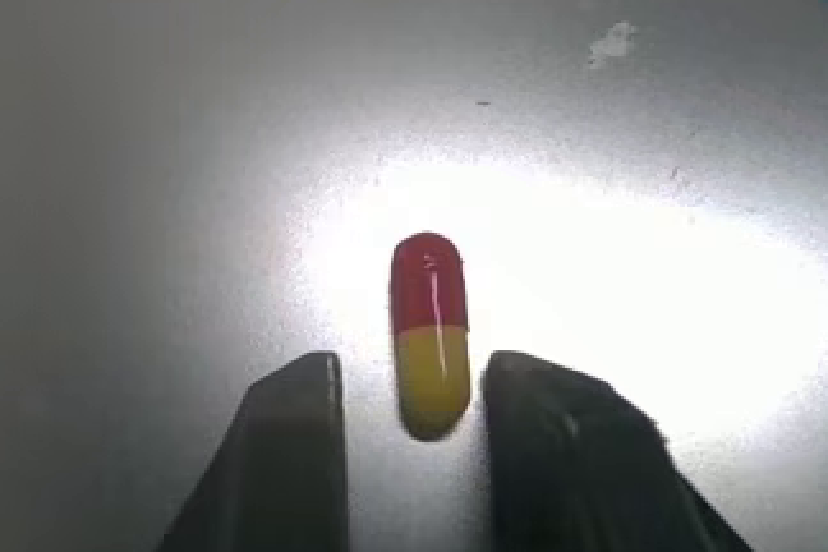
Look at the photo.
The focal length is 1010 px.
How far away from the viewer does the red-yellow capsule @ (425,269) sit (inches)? 4.1 inches
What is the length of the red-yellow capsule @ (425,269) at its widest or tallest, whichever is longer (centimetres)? 2.1 centimetres
